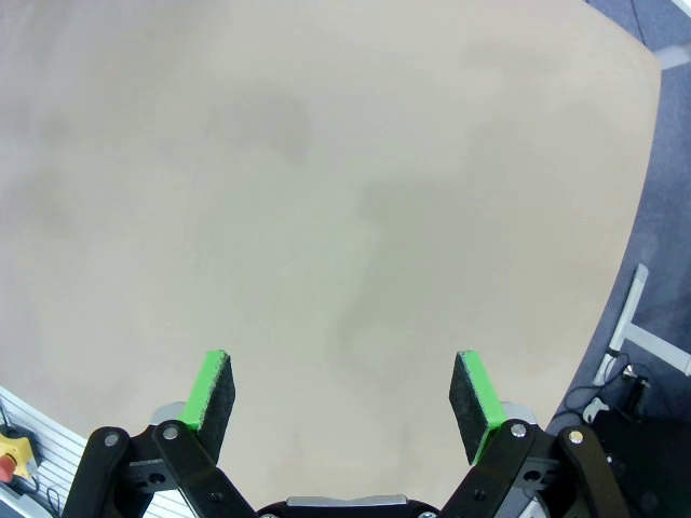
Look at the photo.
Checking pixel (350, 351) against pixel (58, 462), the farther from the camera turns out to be pixel (58, 462).
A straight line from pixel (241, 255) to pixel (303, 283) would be 5.5 centimetres long.
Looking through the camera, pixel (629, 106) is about 29.4 centimetres away.
